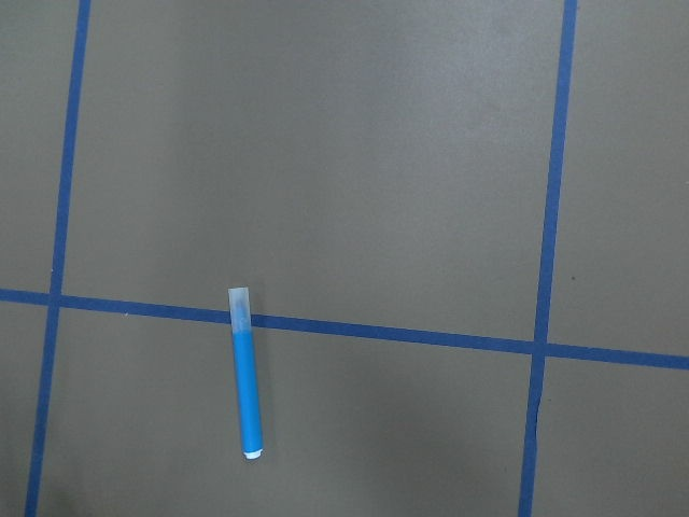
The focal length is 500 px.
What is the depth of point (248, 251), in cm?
40.2
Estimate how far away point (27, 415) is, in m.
0.409
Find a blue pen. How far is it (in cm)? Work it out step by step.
Pixel: (244, 360)
Edge pixels: (237, 287), (253, 458)
Apparent size = √((253 - 237)² + (458 - 287)²) = 172 px
Physical size ≈ 13.2 cm
Depth = focal length · physical size / apparent size = 500 · 13.2 / 172 = 38.4 cm
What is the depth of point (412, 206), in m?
0.396
